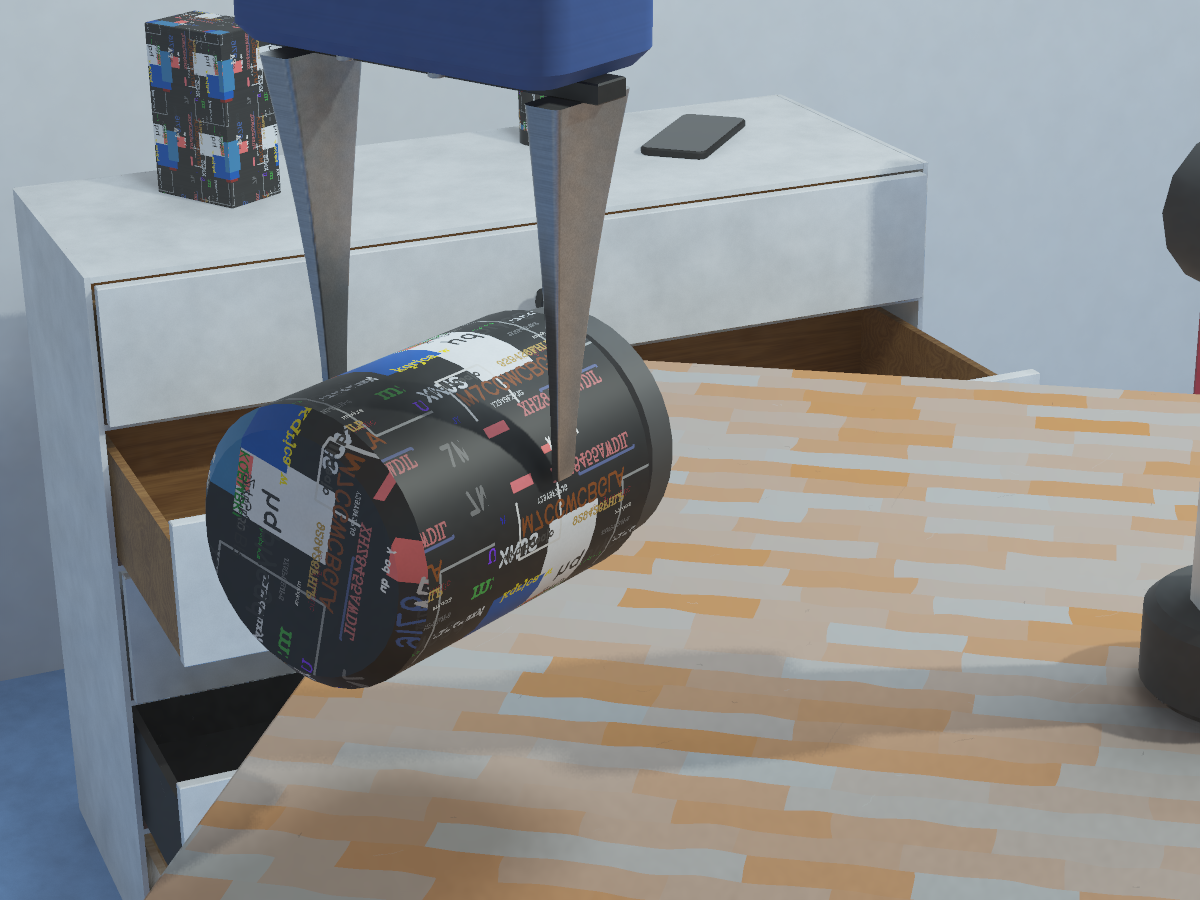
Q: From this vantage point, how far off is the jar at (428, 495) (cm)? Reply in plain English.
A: Approximately 68.9 centimeters.
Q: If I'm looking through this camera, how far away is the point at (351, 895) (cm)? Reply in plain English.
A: Depth: 77.3 centimeters.
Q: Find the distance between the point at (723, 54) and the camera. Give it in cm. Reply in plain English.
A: Estimated at 291.2 centimeters.
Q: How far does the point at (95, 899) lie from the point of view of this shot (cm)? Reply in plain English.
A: That's 237.8 centimeters.
